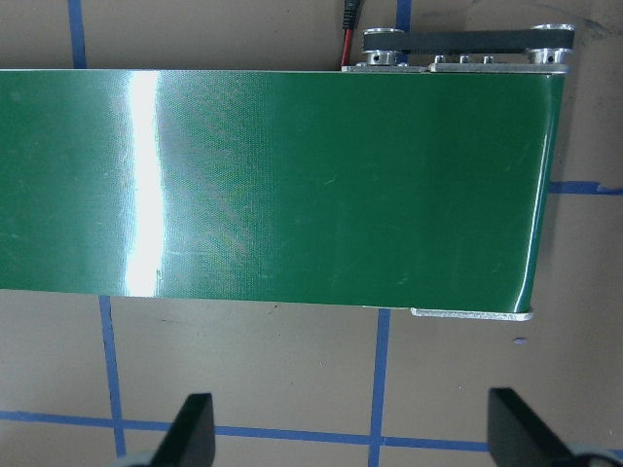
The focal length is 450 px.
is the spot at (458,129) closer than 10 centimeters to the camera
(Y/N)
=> N
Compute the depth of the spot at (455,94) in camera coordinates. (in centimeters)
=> 26.9 centimeters, roughly.
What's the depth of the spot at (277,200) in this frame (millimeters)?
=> I'd say 293 millimeters.
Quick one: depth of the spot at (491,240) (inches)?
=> Its depth is about 11.4 inches.
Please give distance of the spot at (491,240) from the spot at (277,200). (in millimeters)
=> Roughly 140 millimeters in a straight line.
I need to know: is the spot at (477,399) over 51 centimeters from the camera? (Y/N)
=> N
